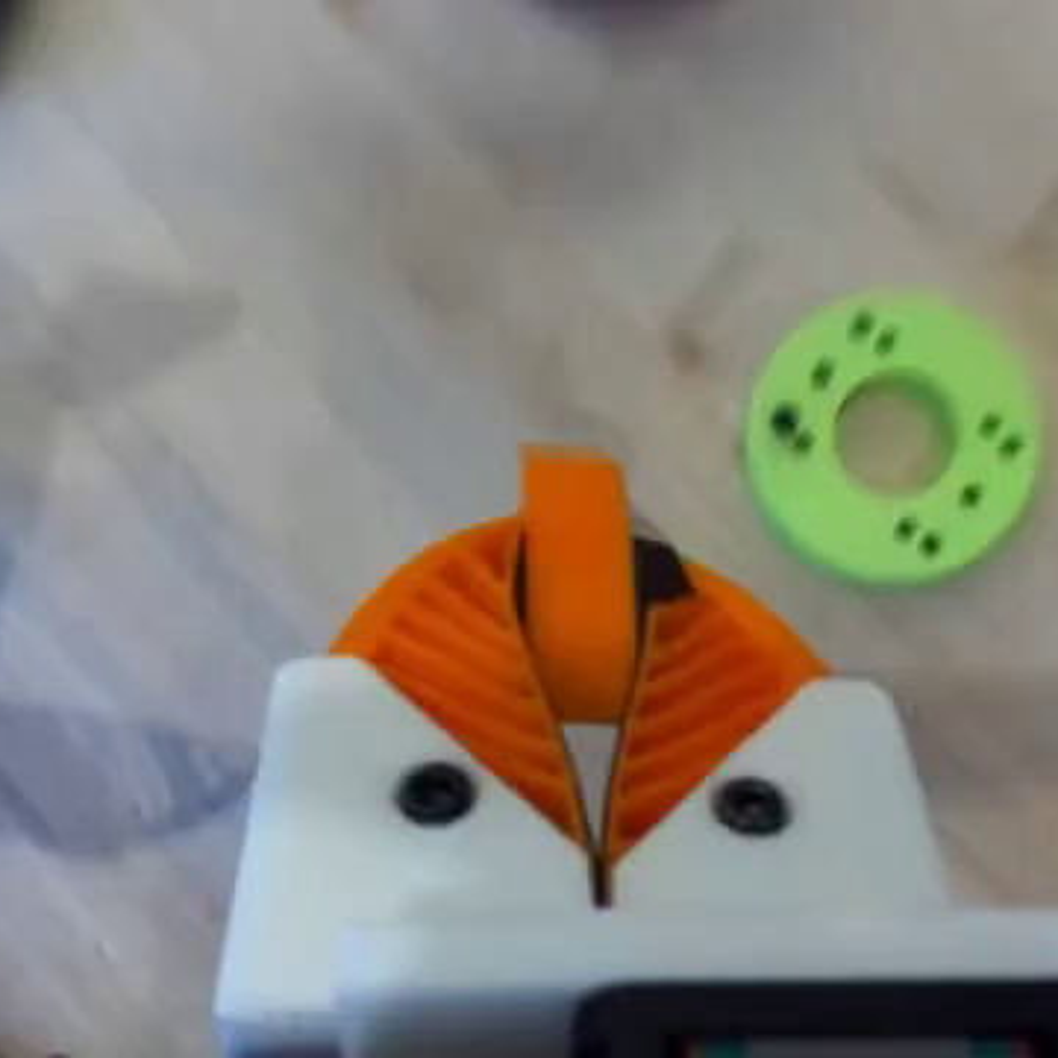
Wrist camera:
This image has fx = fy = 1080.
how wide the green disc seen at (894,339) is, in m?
0.088 meters
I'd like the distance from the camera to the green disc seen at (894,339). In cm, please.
32.8 centimeters
